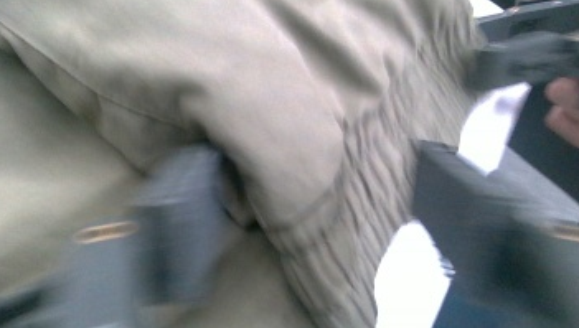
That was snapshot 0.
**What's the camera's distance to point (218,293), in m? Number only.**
0.104

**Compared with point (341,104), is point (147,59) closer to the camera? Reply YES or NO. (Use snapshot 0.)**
YES

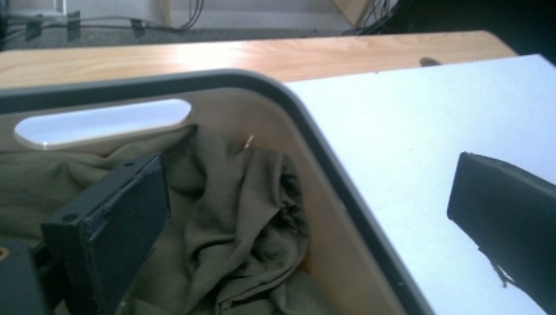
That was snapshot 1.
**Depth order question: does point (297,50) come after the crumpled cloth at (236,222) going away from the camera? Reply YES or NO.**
YES

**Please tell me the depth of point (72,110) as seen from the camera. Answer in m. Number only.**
0.139

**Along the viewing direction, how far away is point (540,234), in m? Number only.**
0.065

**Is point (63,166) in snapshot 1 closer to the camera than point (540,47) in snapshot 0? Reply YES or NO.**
YES

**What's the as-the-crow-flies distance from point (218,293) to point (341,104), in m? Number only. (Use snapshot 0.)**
0.083

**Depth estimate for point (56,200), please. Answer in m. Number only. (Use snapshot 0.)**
0.096

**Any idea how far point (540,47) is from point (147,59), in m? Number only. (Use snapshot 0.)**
0.193

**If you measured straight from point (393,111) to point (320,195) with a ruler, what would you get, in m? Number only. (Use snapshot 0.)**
0.080

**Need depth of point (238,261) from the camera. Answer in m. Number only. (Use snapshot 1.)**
0.135

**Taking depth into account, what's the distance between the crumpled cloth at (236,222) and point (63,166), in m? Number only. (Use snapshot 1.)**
0.091

